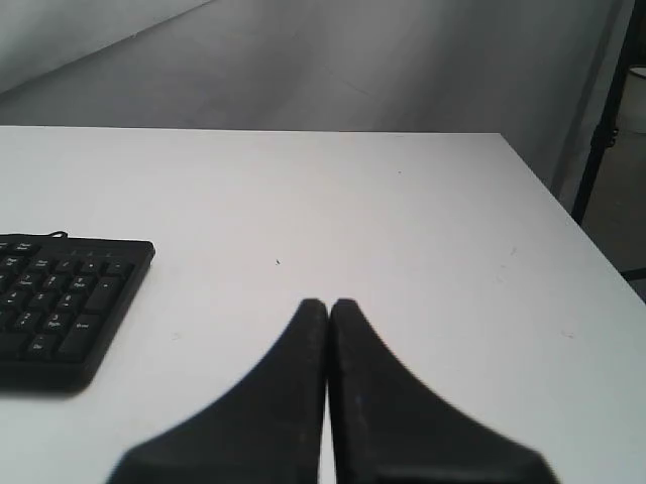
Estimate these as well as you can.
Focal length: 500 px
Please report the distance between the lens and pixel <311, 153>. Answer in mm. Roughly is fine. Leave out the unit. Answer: 616
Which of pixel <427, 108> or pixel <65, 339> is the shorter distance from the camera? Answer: pixel <65, 339>
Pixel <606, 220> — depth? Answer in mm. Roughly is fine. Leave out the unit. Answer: 1037
